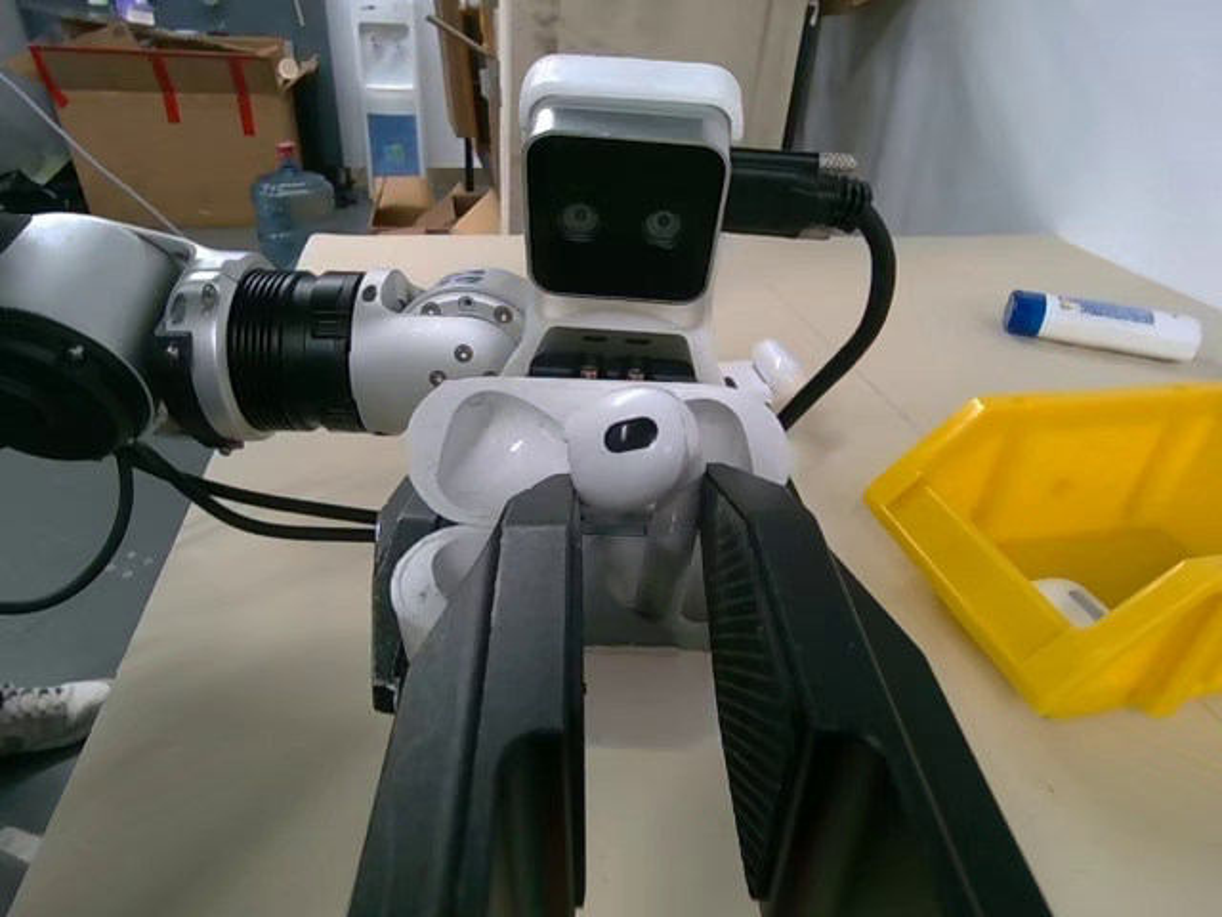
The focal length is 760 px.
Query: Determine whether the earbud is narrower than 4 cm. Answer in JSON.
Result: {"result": true}
